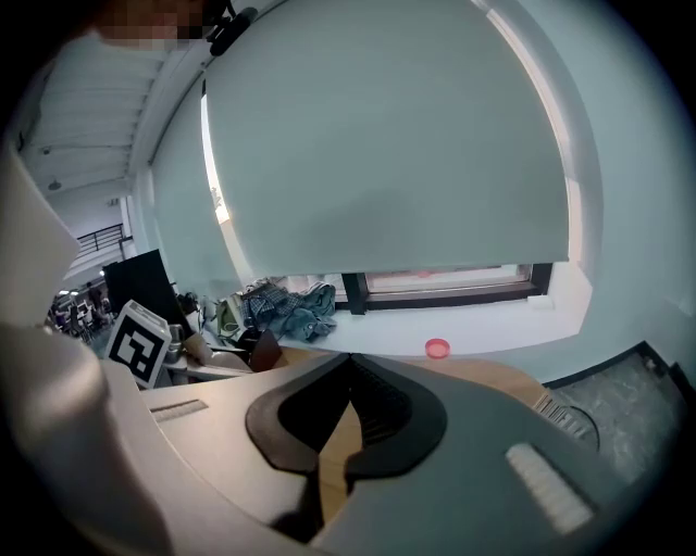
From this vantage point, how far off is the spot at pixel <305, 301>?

779 mm

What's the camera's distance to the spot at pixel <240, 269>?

1032 mm

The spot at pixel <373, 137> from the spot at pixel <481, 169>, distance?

378 mm

